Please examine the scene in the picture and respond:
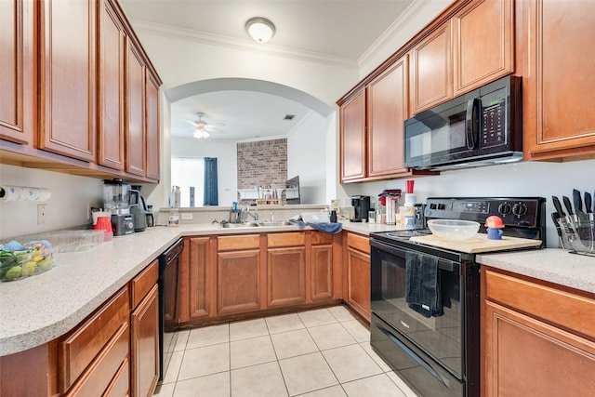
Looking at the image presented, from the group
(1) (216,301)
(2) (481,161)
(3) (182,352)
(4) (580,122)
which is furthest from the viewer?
(1) (216,301)

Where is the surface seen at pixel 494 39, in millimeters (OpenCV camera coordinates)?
(1066, -862, 1387)

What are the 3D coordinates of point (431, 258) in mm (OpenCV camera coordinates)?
(696, 308, 1325)

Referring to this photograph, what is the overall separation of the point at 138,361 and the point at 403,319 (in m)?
1.42

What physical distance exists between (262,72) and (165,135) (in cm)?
126

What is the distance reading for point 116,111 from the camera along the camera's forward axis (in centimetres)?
161

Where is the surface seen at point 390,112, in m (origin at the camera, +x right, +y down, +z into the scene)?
(0.81, -0.75, 2.23)

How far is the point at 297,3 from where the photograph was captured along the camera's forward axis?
86.6 inches

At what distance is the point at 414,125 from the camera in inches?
75.7

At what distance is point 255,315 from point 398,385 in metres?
1.33

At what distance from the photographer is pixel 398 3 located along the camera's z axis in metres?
2.22

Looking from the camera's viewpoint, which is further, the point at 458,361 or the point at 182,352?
the point at 182,352

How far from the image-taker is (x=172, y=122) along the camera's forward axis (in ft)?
17.6

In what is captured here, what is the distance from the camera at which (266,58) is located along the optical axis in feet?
9.41

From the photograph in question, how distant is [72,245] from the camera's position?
1306 mm

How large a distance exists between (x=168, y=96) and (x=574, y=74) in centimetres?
310

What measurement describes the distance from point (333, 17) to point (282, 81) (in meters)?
0.82

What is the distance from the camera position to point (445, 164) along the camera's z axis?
172 centimetres

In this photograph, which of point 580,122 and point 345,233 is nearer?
point 580,122

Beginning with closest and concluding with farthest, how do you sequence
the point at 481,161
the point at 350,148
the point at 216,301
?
the point at 481,161 < the point at 216,301 < the point at 350,148

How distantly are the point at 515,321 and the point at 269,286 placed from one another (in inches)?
71.5

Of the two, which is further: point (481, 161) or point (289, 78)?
point (289, 78)

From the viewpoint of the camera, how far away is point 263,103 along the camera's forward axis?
14.5ft
